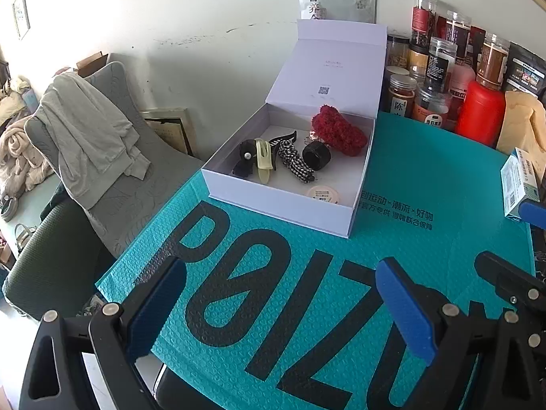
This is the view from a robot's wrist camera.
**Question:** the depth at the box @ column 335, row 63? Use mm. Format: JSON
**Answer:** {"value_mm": 497}

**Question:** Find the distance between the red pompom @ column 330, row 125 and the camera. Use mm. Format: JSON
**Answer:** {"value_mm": 390}

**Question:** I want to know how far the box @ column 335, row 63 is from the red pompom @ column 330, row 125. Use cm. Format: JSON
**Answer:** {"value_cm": 20.9}

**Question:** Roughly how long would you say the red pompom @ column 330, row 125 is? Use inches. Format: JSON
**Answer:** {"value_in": 3.8}

